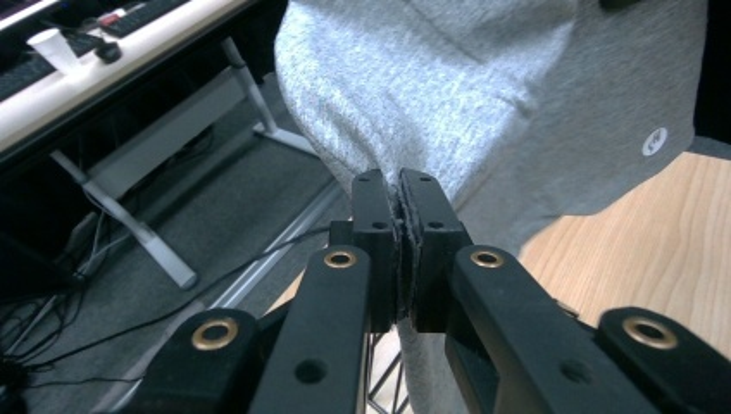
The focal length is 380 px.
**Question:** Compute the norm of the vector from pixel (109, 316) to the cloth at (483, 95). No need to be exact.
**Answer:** 64 in

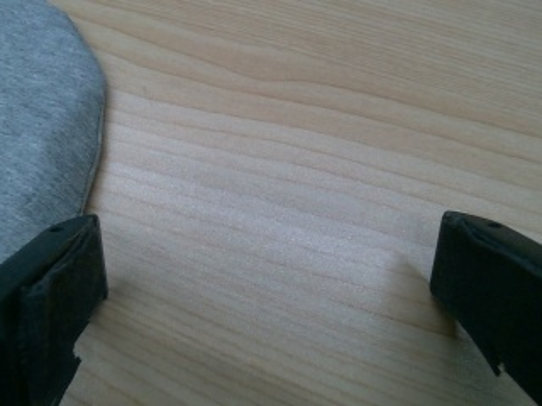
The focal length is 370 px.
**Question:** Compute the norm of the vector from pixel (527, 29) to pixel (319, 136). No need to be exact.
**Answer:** 4 in

